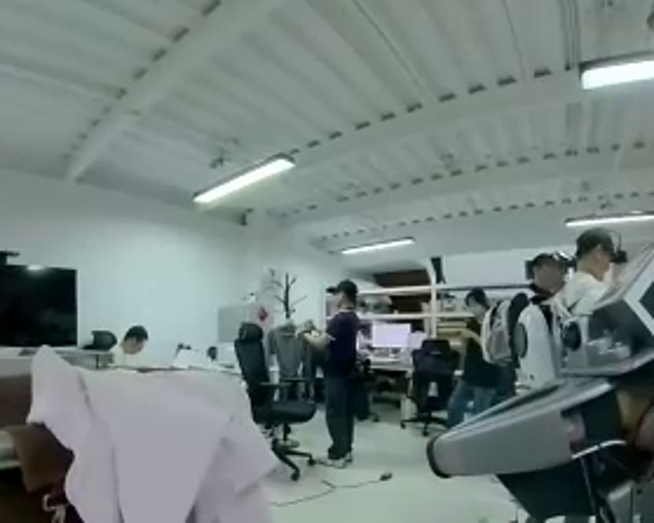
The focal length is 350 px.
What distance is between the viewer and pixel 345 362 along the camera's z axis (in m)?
3.032

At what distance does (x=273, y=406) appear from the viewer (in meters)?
2.594

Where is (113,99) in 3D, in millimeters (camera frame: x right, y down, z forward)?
(-1486, -1321, 2339)

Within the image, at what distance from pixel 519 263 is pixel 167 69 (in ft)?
17.530

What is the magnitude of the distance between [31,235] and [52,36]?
1905mm

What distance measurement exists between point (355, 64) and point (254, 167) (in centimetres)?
113.3

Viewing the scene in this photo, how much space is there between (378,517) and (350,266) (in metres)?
4.440

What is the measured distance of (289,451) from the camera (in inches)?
108.86

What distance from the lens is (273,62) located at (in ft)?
7.866

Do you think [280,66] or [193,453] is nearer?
[193,453]

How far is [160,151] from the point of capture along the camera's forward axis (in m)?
3.233

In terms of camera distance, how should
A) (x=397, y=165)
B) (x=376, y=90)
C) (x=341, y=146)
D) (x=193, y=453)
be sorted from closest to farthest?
(x=193, y=453), (x=376, y=90), (x=341, y=146), (x=397, y=165)

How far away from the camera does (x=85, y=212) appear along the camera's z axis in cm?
313.7

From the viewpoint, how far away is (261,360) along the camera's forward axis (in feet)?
9.597

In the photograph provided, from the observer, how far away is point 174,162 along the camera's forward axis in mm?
3512

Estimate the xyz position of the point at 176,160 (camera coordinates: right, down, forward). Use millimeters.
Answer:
(-1464, -1099, 3472)

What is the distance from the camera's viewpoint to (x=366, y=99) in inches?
116.30

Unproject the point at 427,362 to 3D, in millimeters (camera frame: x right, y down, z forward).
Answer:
(1190, 1101, 4129)

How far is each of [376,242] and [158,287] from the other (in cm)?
332.3

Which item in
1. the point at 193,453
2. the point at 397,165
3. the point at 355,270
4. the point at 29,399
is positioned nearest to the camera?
the point at 193,453

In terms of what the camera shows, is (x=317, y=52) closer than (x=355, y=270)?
Yes

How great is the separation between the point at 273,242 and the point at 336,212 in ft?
3.286

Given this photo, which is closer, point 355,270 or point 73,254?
point 73,254
